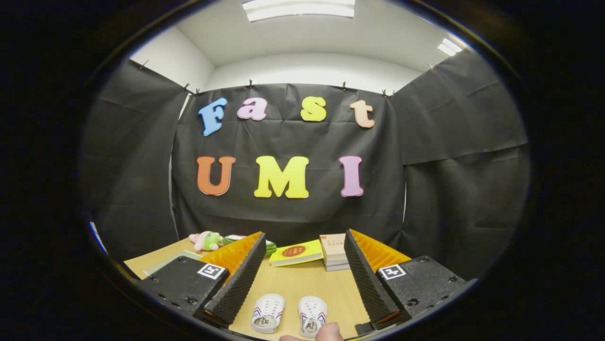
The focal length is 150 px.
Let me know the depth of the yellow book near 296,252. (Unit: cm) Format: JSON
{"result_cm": 69.4}
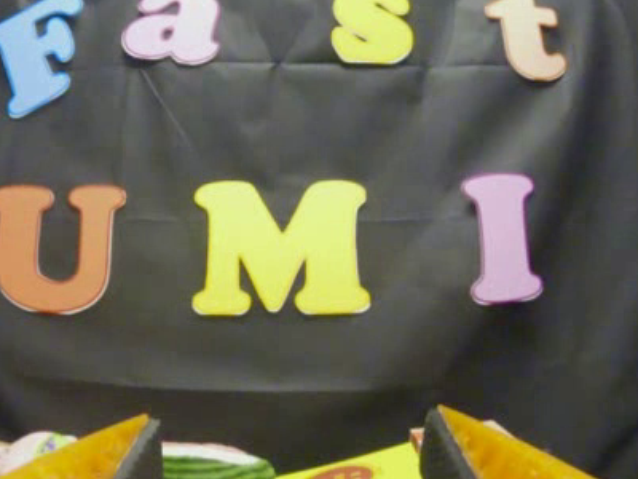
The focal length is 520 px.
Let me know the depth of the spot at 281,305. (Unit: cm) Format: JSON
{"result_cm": 109.6}
